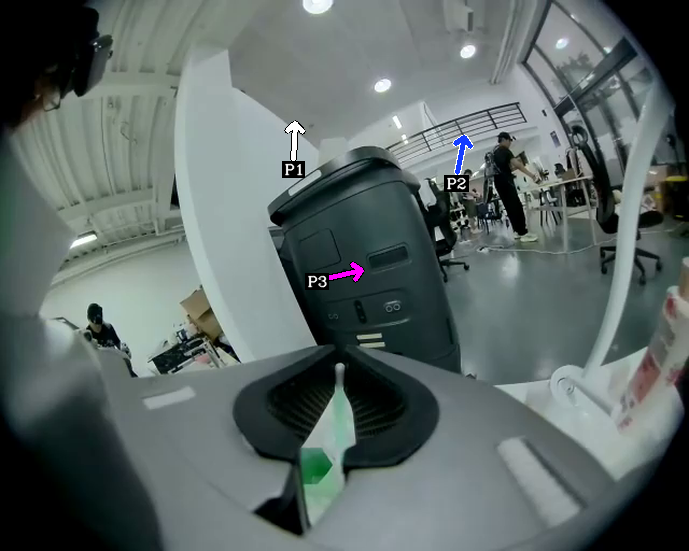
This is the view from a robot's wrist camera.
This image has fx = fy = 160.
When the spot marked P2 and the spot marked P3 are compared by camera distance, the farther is the spot marked P2.
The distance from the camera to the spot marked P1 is 13.0 feet.
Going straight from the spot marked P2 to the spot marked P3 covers 20.0 feet.
